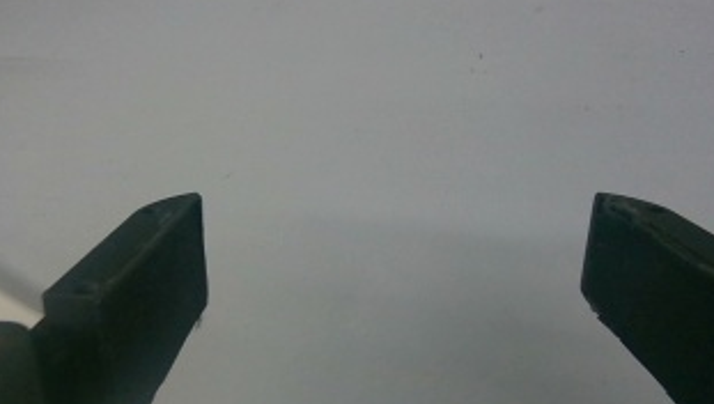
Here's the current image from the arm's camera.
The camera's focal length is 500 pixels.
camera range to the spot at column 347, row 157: 8.4in
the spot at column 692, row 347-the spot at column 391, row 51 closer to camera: The spot at column 692, row 347
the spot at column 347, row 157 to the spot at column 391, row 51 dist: 2.7in
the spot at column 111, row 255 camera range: 2.8in
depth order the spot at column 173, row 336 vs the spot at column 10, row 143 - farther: The spot at column 10, row 143
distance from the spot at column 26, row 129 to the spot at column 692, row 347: 12.2in
